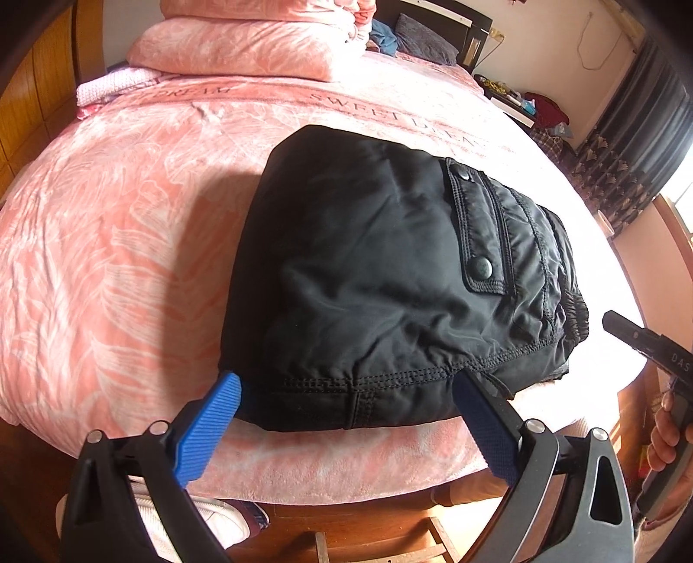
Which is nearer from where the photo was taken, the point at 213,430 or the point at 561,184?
the point at 213,430

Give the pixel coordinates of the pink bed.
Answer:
(112,242)

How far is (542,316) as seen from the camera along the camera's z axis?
0.565 feet

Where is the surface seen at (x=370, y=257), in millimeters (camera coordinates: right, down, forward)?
(14, -21, 148)

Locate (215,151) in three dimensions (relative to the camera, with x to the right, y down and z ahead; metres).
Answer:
(-0.171, -0.187, 0.281)

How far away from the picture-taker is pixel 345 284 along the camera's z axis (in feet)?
0.462

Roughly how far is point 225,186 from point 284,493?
291mm

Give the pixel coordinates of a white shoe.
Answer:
(211,521)

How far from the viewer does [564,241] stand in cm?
20.9

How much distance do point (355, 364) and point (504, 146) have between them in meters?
0.748

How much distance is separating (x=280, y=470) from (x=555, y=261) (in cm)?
28.2

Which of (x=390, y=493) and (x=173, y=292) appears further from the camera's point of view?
(x=173, y=292)

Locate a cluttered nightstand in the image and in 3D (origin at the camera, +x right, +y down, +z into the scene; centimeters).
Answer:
(515,104), at (119.5, -135.1, 123.1)

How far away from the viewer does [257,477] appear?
0.136 m

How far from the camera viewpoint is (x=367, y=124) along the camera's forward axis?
392mm

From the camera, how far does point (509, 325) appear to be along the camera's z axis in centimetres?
16.5

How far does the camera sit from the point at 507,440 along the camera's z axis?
0.208ft

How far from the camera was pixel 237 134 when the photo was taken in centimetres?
30.7

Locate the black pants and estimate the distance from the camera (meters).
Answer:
(381, 277), 0.146 meters

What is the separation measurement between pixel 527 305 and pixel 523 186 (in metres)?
0.441
